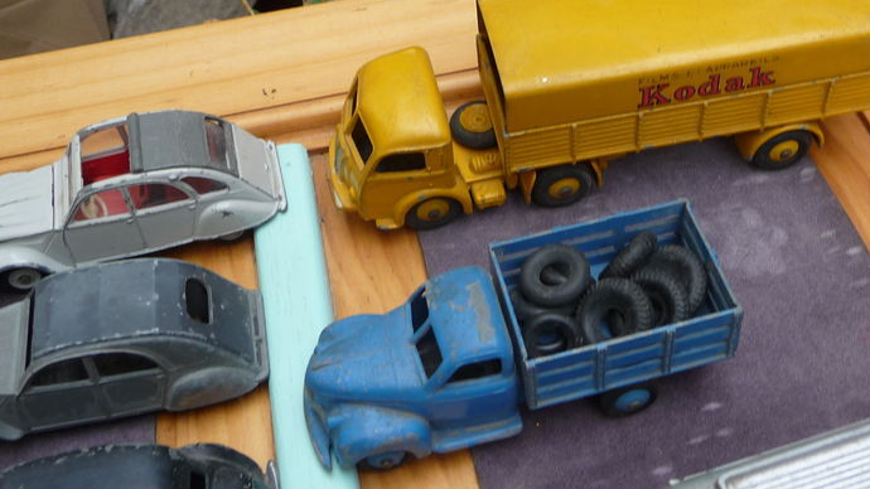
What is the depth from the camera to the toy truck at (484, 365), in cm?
25.9
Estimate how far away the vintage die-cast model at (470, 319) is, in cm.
25.9
